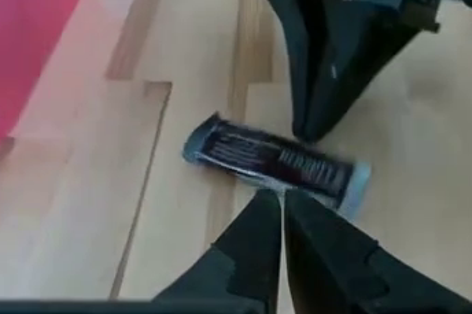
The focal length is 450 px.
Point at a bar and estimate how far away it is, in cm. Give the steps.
Position in the image: (276, 165)
Edges: (193, 132), (364, 194)
Size in pixels = sqrt((364 - 193)^2 + (194 - 132)^2) = 182 px
True size ≈ 8.7 cm
Distance = focal length * true size / size in pixels = 450 * 8.7 / 182 = 21.5 cm
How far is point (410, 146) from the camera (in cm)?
21.9
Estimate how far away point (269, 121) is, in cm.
23.5
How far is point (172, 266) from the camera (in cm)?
18.9
